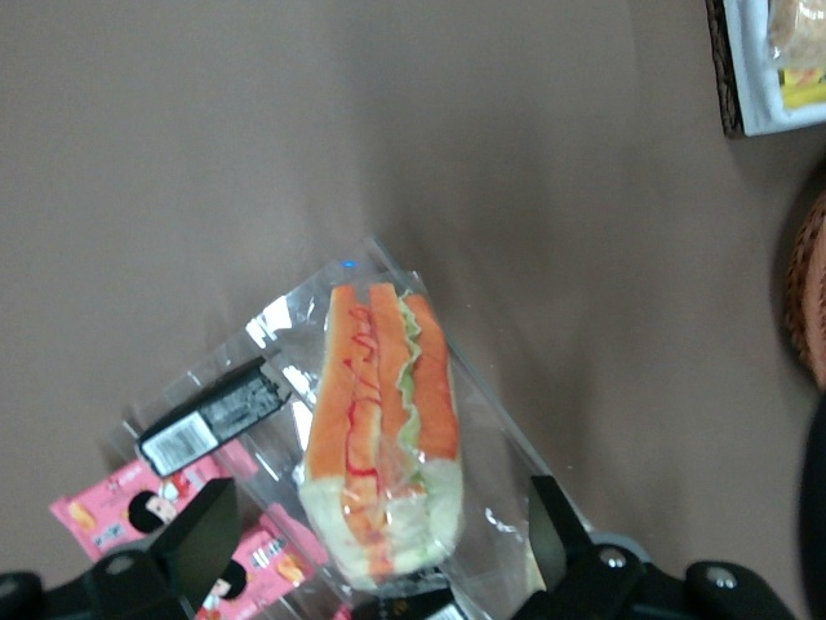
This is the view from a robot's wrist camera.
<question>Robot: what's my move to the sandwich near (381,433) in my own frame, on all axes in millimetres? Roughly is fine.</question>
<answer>left 2 millimetres, then up 15 millimetres, then forward 2 millimetres</answer>
